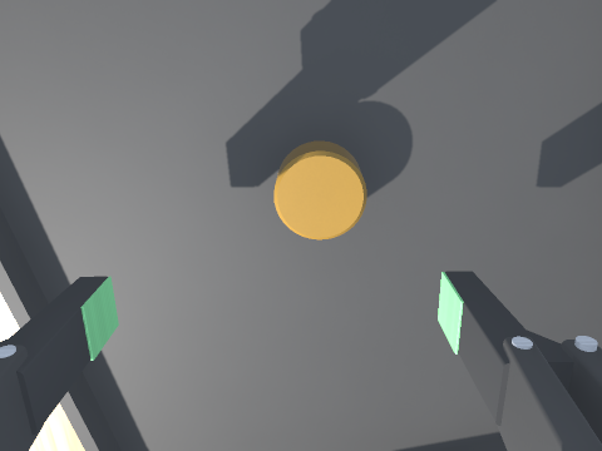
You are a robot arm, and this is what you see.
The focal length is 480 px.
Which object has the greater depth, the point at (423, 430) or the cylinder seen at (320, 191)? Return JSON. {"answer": "point at (423, 430)"}
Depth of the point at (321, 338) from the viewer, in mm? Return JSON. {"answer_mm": 216}
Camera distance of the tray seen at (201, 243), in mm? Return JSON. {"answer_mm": 200}
